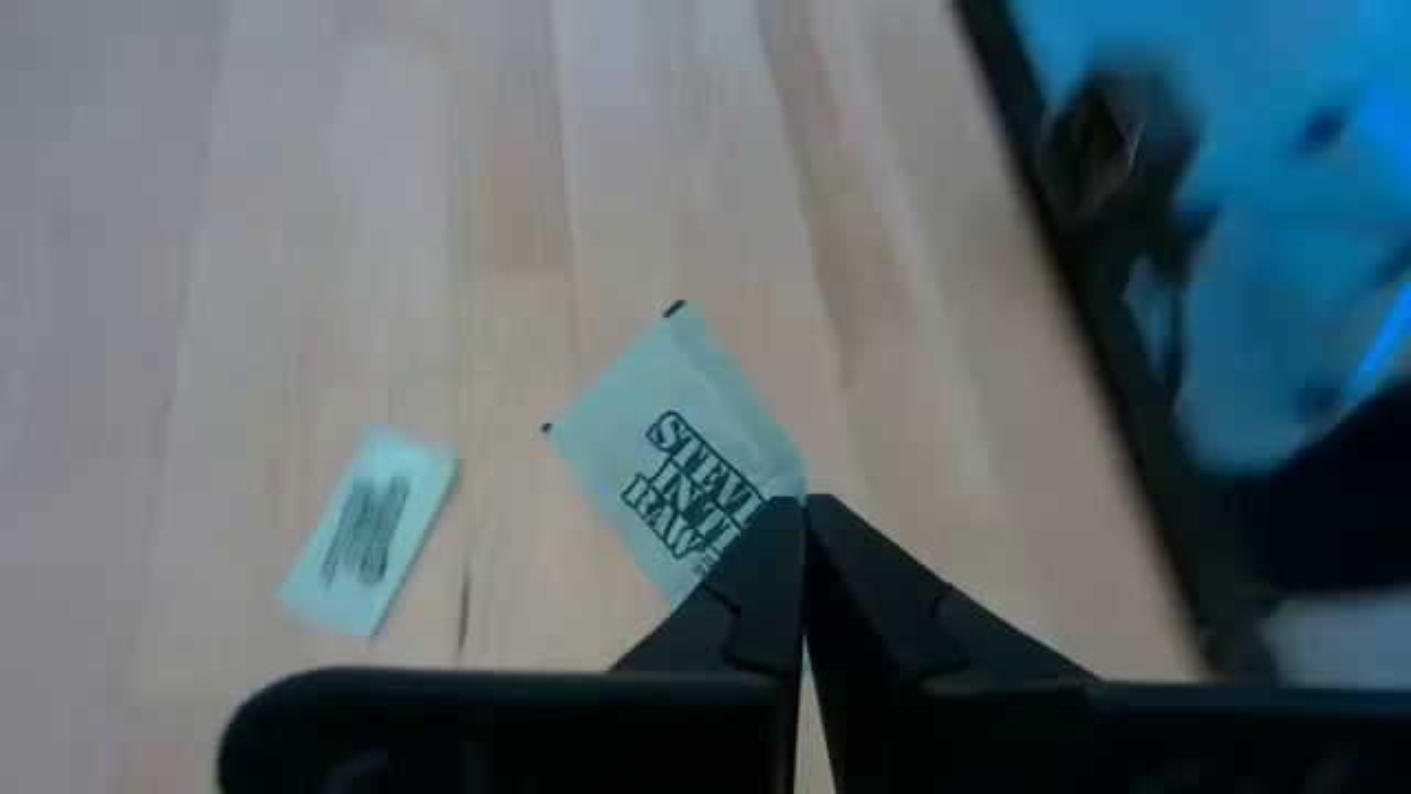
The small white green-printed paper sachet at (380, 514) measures 3 centimeters across.
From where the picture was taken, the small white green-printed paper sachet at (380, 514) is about 24 centimeters away.
